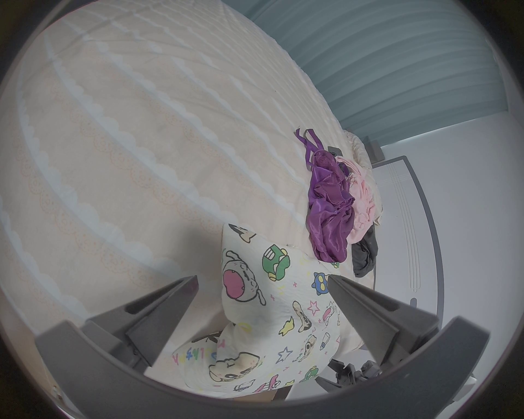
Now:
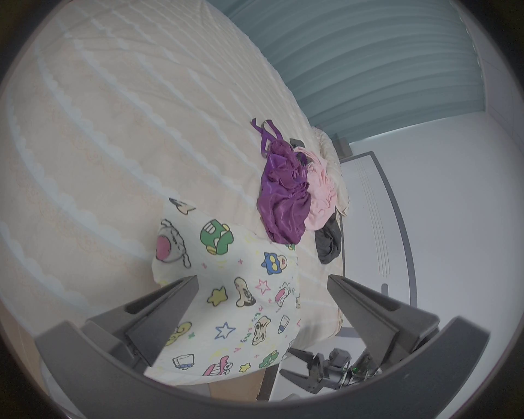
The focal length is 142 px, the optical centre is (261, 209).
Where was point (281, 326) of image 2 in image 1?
[322, 343]
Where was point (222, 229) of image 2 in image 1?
[280, 254]
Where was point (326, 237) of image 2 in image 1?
[363, 250]
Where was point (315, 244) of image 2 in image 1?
[351, 257]
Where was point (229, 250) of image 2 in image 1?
[286, 274]
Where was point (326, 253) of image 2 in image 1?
[362, 266]
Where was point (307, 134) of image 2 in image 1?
[341, 140]
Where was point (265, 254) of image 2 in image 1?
[315, 274]
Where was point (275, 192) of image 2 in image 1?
[324, 210]
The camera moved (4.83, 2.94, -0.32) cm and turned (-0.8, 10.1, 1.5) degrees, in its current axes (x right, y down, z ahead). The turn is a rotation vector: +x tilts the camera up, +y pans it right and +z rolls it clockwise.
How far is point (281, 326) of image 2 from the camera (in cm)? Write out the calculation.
Same point in image 1: (322, 343)
Lens distortion: too large to triangulate
Depth by eye ≈ 20.5 cm
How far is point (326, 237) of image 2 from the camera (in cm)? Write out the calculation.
Same point in image 1: (363, 250)
Lens distortion: too large to triangulate
Depth by eye ≈ 52.3 cm
